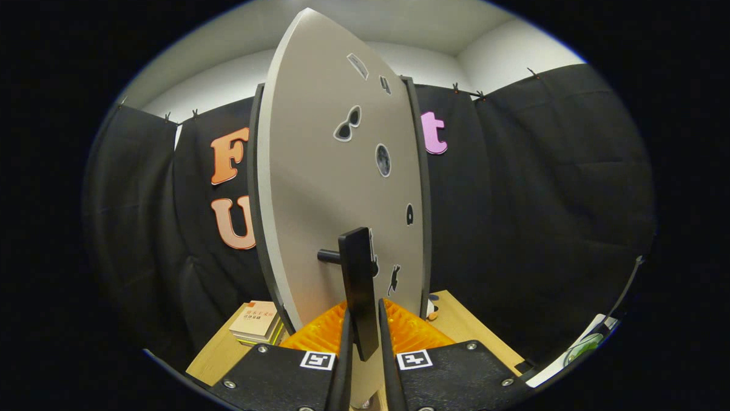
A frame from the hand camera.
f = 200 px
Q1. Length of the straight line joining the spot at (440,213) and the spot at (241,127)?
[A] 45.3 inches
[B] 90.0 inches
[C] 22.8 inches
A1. A

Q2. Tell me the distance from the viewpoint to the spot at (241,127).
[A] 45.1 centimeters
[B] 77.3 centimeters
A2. B

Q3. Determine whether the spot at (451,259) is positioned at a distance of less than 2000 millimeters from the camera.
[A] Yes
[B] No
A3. A

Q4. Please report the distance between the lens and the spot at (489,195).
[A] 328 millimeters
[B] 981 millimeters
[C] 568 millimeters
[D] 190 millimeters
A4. B

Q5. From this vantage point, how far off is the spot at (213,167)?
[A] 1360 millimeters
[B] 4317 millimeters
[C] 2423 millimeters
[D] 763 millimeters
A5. D

